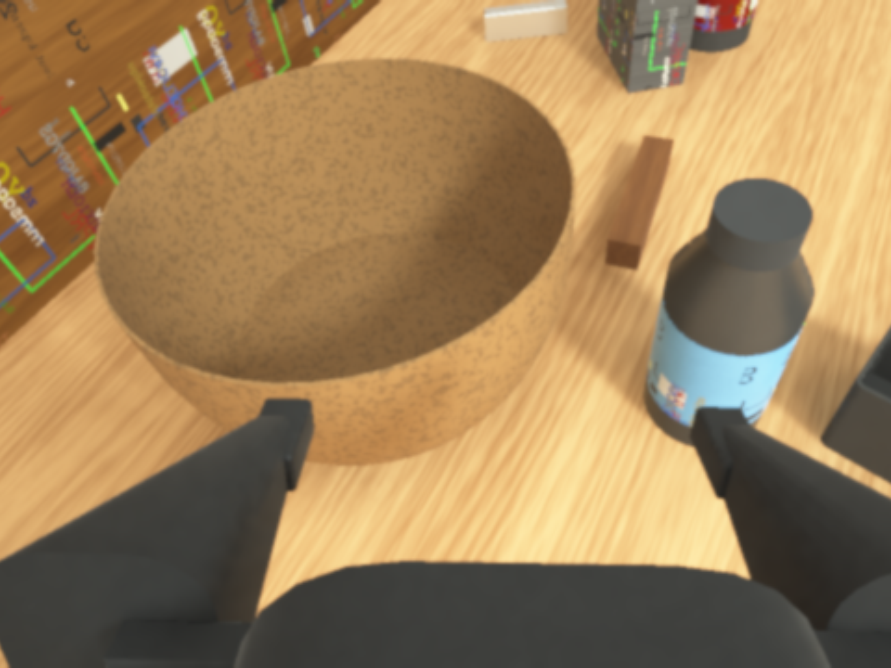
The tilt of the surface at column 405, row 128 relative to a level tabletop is 83°.
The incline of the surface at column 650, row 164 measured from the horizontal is 0°.
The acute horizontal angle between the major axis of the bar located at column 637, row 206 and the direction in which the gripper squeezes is 70°.
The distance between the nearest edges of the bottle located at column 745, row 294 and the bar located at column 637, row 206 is 5 cm.
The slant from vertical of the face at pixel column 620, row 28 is 0°.
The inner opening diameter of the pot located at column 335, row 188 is 18 cm.
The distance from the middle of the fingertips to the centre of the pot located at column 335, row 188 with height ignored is 16 cm.
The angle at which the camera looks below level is 51°.
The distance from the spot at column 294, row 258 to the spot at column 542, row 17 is 26 cm.
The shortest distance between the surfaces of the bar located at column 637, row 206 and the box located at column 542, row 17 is 15 cm.
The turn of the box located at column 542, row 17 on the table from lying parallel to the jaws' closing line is 4°.
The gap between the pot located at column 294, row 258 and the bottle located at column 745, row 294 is 4 cm.
